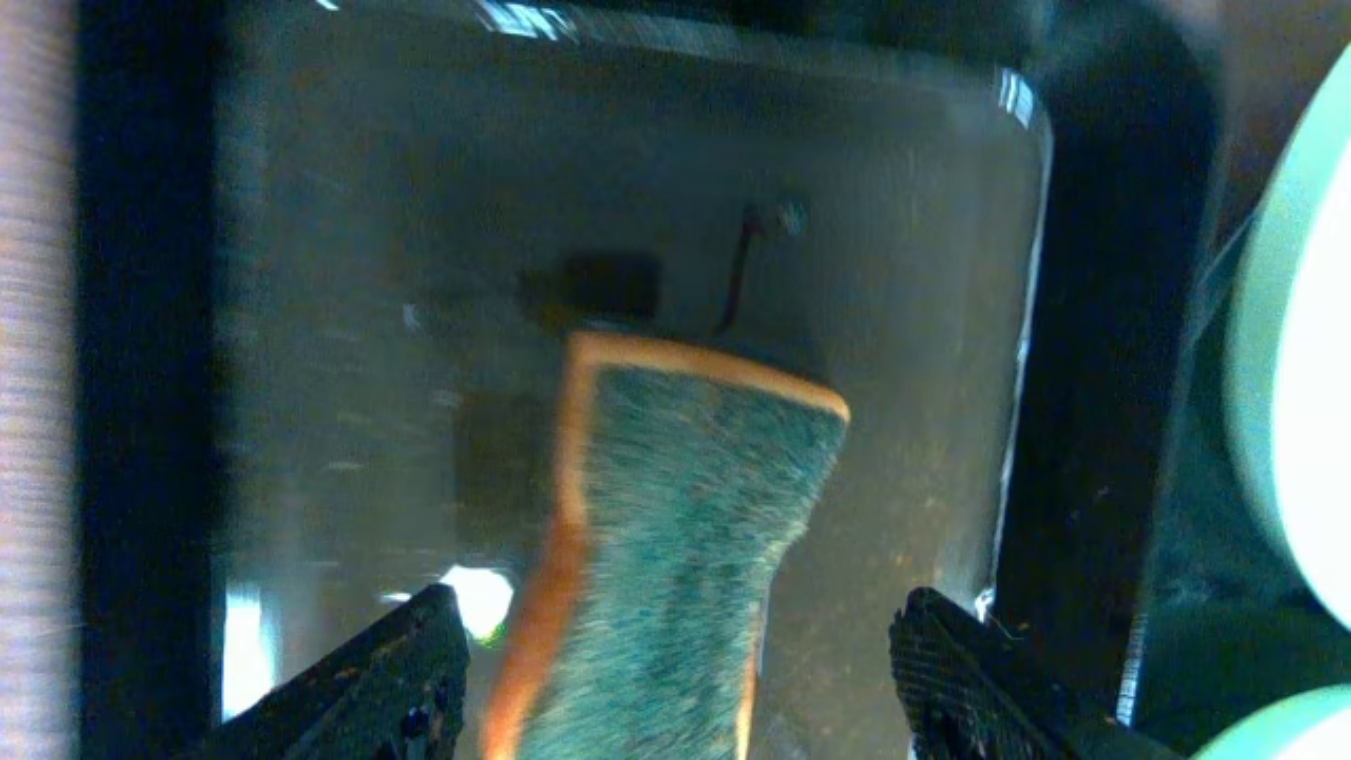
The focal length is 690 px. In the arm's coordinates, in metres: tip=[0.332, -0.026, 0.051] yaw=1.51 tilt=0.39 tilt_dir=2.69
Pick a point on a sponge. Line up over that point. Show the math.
Sponge: pixel (701, 435)
Where the gripper would land: (650, 545)
Error right in the image ≈ 0.009 m
Error up in the image ≈ 0.021 m
Image right, in the arm's axes = (cos(yaw), sin(yaw)) = (cos(1.51), sin(1.51)) = (0.061, 0.998)
Image up, in the arm's axes = (-sin(yaw), cos(yaw)) = (-0.998, 0.061)
Move = error right · image right + error up · image up = 0.009 · (0.061, 0.998) + 0.021 · (-0.998, 0.061) = (-0.020, 0.010) m
Goal = tip + move = (0.332, -0.026) + (-0.020, 0.010) = (0.312, -0.016) m
Distance to move = √((-0.020)² + 0.010²) = 0.022 m
Already lined up (within 0.02 m)? 0.022 ≥ 0.02, so no
